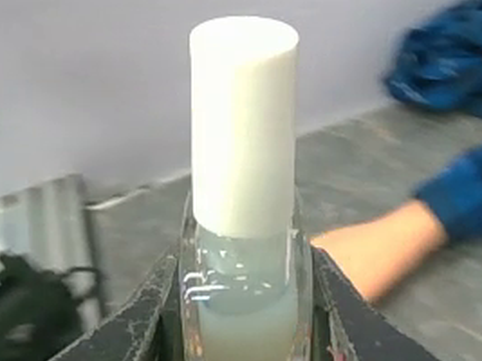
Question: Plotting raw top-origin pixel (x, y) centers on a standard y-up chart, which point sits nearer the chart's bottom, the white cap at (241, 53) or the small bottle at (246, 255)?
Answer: the white cap

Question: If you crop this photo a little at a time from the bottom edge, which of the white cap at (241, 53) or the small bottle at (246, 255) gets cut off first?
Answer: the small bottle

